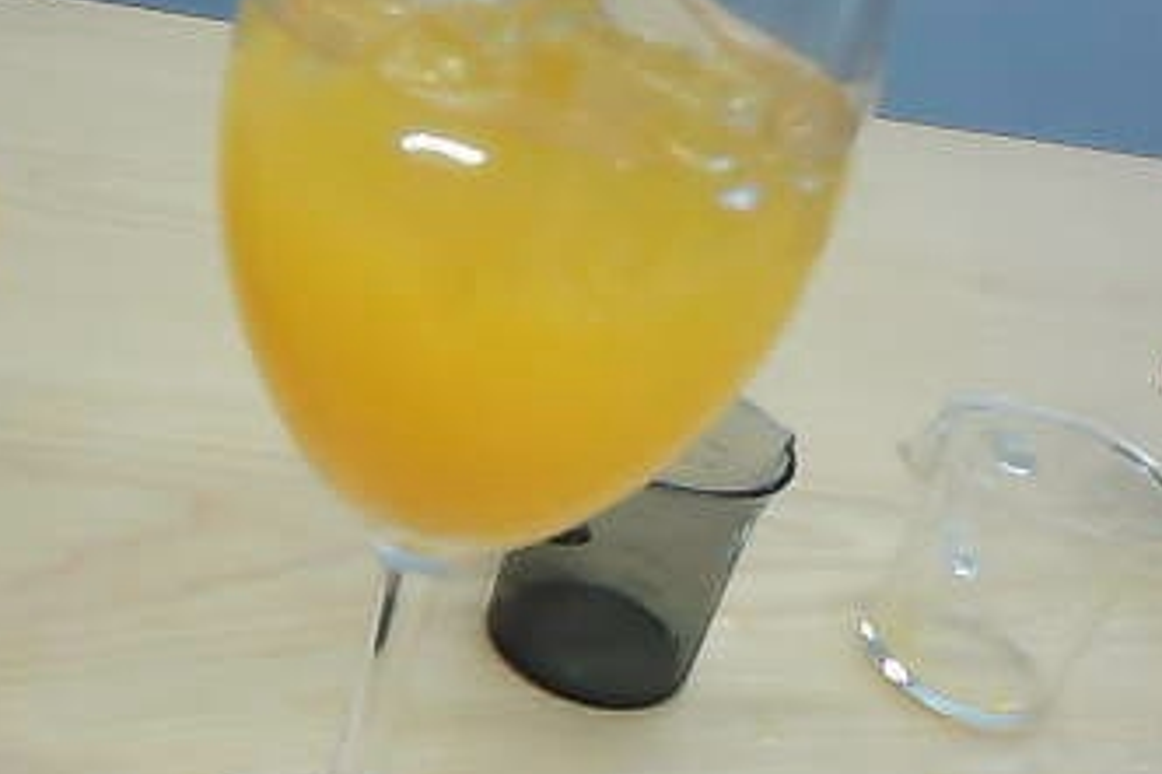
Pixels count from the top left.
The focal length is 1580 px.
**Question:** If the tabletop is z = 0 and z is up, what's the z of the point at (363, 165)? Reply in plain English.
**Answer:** Its height is 153 millimetres.

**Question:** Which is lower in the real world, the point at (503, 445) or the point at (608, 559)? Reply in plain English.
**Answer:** The point at (608, 559) is lower.

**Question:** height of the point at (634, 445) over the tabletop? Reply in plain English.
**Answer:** It's 126 millimetres up.

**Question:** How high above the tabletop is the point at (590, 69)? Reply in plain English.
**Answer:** It's 167 millimetres up.

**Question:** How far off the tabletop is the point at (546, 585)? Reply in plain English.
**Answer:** Its height is 24 millimetres.

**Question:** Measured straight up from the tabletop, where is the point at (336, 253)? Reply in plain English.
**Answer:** Its height is 142 millimetres.

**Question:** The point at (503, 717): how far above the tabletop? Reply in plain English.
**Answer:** It's 0 millimetres up.

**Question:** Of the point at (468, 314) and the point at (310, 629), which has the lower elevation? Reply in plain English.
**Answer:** It's the point at (310, 629).

